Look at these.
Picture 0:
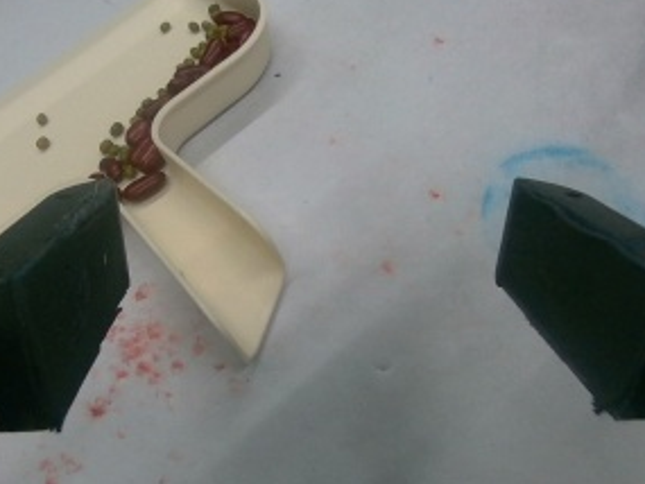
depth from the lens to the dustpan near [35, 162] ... 19.3 cm
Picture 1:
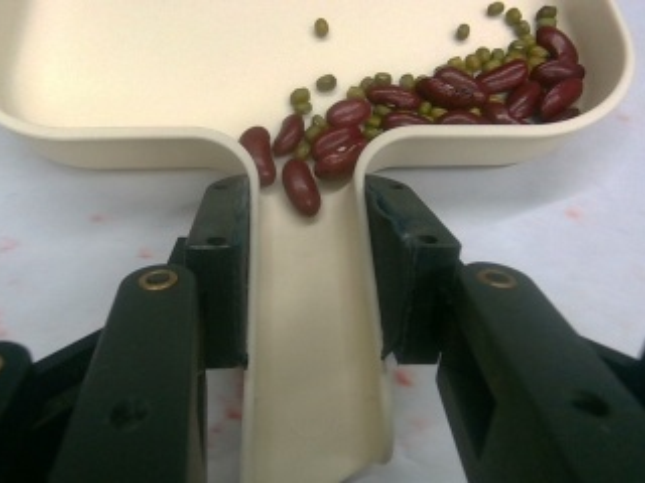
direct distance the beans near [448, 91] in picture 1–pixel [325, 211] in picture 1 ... 4.3 cm
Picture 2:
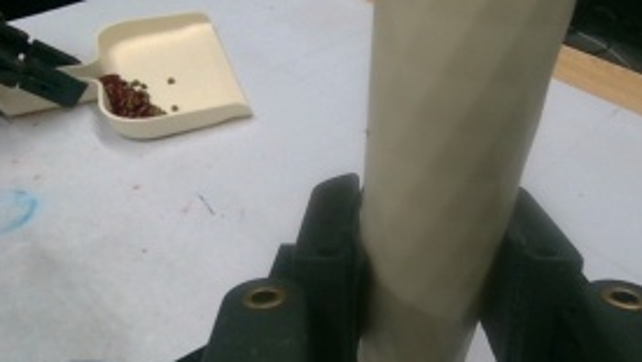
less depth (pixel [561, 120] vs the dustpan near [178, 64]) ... Pixel [561, 120]
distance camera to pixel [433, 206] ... 7.1 cm
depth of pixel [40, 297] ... 28.4 cm
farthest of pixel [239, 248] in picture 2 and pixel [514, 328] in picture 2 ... Pixel [239, 248] in picture 2
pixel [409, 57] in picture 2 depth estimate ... 6.1 cm
